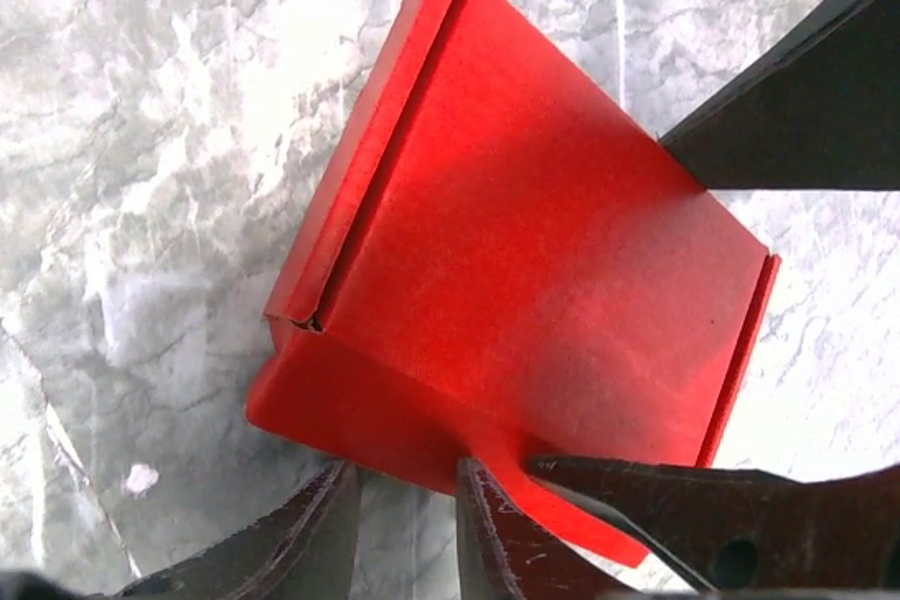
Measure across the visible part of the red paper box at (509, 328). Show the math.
Real span ≈ 10.1 cm
Edges: (448, 492), (598, 90)
Apparent span = √((598 - 448)² + (492 - 90)²) = 429 px
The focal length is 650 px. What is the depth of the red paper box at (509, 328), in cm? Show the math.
Depth = focal length · real span / apparent span = 650 · 10.1 / 429 = 15.3 cm
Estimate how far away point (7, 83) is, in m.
0.12
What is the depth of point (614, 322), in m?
0.16
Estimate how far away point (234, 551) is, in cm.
8.9
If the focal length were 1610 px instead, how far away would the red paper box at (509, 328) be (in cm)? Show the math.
Depth = focal length · real span / apparent span = 1610 · 10.1 / 429 = 37.9 cm
